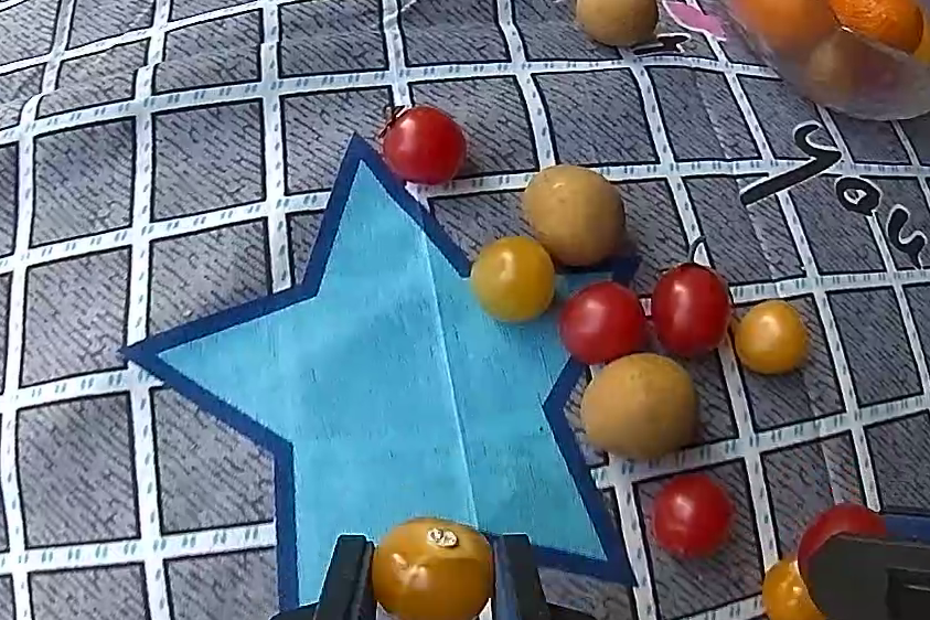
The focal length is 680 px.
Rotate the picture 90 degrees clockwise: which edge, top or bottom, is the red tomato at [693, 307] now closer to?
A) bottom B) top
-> A
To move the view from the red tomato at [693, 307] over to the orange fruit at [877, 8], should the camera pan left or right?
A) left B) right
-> B
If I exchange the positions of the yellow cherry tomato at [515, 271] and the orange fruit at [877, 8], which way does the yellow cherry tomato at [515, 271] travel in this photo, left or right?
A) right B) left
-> A
